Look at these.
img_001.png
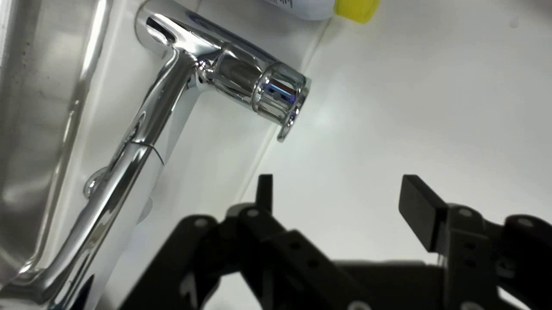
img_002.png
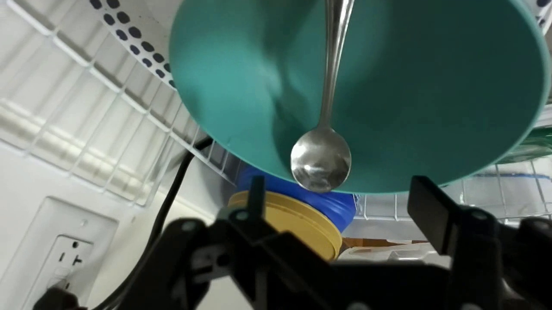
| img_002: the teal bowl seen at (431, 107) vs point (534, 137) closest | the teal bowl seen at (431, 107) |
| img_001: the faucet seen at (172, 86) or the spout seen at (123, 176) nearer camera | the spout |
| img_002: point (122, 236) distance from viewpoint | 324 mm |
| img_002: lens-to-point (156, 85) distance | 350 mm |
